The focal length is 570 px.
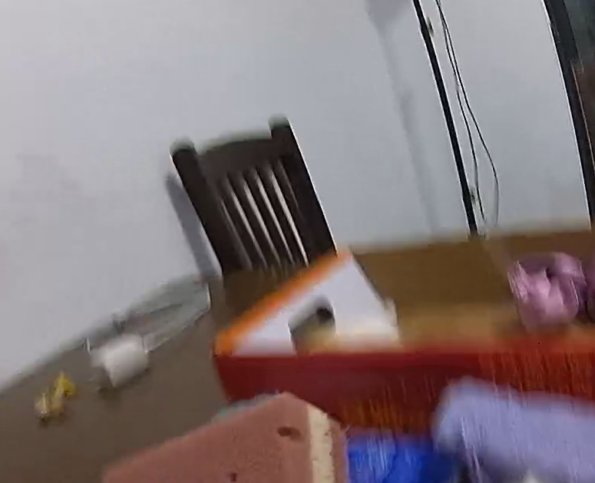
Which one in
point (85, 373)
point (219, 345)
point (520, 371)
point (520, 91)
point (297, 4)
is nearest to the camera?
point (520, 371)

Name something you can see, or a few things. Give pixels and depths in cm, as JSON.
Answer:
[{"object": "box", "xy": [496, 360], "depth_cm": 26.9}]

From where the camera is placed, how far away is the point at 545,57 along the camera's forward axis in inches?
67.84

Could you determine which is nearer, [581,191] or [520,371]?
[520,371]

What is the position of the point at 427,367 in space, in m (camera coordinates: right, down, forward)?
(0.068, 0.064, 0.289)

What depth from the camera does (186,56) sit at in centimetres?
112.7

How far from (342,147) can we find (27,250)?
1.03 metres

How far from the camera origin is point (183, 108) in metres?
1.10

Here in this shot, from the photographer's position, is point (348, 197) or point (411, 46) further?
point (411, 46)

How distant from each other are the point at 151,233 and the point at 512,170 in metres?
1.34

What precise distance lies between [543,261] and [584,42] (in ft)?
5.58

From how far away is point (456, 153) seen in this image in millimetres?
1794

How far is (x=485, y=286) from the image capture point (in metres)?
0.49

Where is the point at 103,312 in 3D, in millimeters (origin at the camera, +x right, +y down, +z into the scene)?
(-312, 106, 879)

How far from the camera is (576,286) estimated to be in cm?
41.0

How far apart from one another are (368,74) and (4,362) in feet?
4.90

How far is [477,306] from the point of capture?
1.635 ft

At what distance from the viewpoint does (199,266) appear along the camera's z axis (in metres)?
1.08
